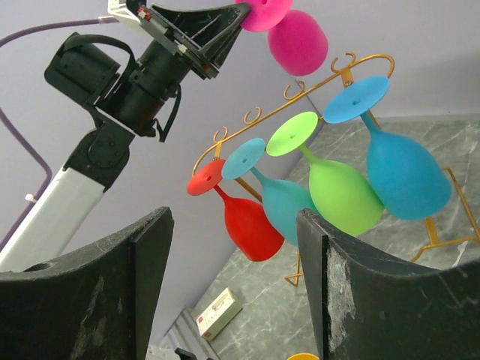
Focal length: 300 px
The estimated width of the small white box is 0.06 metres.
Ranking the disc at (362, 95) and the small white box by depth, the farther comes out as the small white box.
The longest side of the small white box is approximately 0.12 metres.
